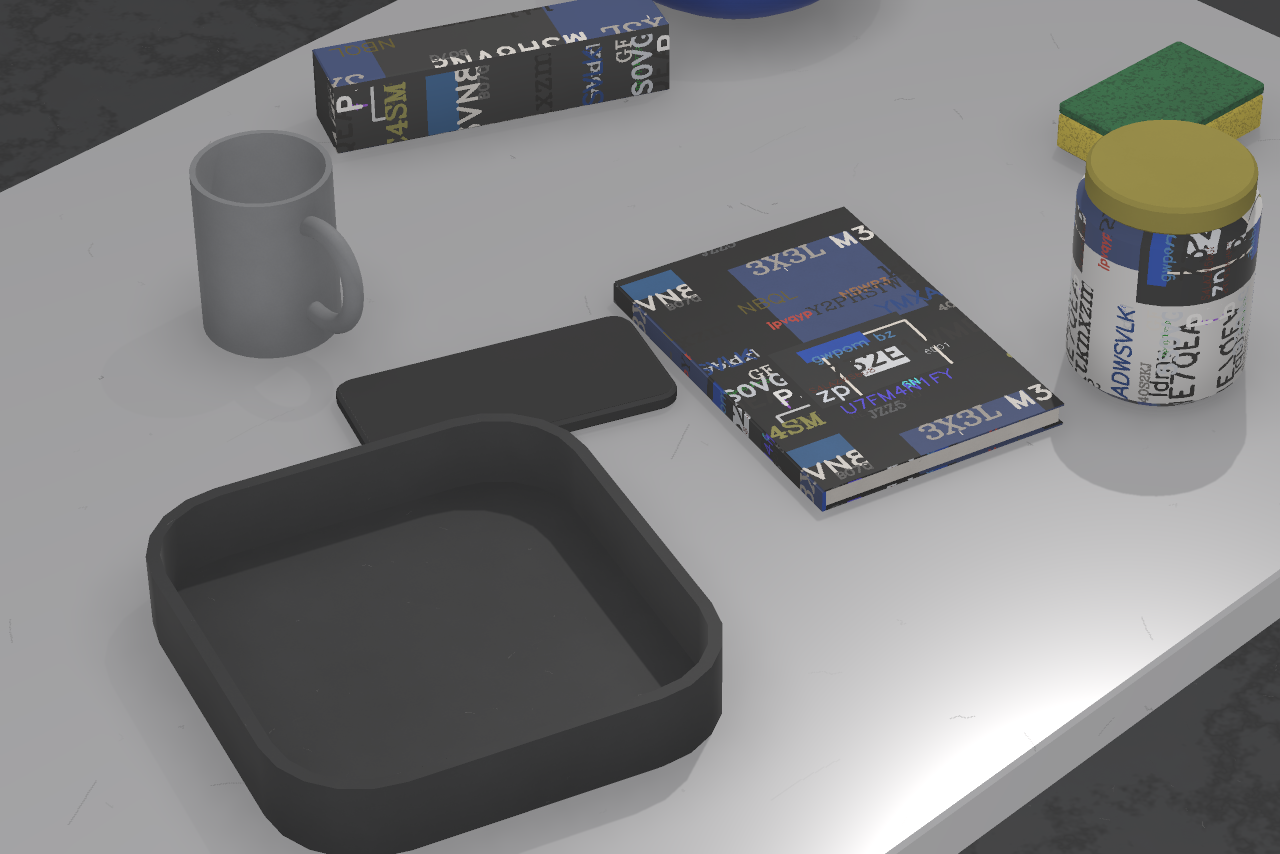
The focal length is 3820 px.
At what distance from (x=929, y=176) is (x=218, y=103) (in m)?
0.381

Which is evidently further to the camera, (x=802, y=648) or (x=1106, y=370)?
(x=1106, y=370)

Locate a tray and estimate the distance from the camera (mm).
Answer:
(433, 633), 1673 mm

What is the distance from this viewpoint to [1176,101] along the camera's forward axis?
1974 mm

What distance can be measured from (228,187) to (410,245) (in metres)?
0.110

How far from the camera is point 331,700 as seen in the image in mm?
1637

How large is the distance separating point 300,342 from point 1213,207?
441 mm

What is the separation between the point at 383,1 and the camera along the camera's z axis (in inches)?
148.85

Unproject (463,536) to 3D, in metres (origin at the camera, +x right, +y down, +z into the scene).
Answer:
(-0.080, 0.049, 1.727)

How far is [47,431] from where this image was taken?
179.9cm

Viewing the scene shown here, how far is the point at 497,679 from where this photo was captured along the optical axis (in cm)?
164.7

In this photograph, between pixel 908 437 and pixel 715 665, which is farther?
pixel 908 437

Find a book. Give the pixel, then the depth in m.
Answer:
[836, 357], 1.821 m

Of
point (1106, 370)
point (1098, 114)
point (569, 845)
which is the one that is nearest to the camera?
point (569, 845)

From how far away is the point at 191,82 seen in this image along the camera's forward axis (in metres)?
3.661

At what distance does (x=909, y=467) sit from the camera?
1.762m

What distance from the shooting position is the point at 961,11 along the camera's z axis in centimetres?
210.3

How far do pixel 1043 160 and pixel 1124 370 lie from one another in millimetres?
219

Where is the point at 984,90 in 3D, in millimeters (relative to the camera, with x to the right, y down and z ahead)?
(183, -179, 2036)
